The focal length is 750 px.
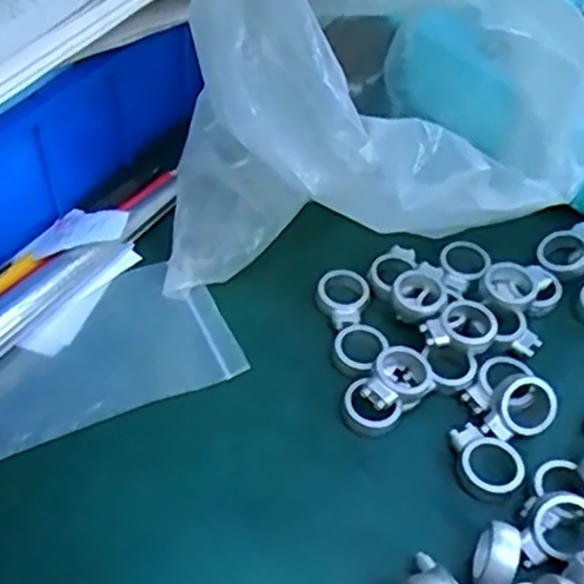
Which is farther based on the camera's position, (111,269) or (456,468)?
(111,269)

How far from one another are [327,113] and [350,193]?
0.035 m

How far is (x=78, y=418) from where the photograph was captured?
1.082 ft

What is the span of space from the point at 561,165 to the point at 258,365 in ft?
0.535

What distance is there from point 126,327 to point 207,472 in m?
0.087

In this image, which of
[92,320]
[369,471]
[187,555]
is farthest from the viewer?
[92,320]

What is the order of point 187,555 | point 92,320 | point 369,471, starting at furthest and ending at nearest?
point 92,320, point 369,471, point 187,555

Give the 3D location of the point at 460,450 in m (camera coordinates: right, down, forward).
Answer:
(0.072, 0.069, 0.332)

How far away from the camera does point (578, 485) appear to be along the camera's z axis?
0.325 metres

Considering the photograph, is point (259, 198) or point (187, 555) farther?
point (259, 198)

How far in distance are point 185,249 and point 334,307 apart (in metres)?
0.083

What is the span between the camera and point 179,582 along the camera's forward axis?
29.0 cm

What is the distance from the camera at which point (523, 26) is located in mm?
323

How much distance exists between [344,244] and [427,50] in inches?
4.14

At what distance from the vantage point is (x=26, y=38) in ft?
1.026

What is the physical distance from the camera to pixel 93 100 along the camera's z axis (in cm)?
36.8

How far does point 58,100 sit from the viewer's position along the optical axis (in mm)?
344

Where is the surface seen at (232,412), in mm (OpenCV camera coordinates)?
(-27, 55, 341)

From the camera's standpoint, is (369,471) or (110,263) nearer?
(369,471)

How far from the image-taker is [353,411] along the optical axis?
33.7 centimetres

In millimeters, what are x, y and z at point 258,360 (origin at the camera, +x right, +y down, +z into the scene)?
(-17, 34, 363)

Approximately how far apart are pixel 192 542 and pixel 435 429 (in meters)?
0.121

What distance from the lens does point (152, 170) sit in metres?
0.427
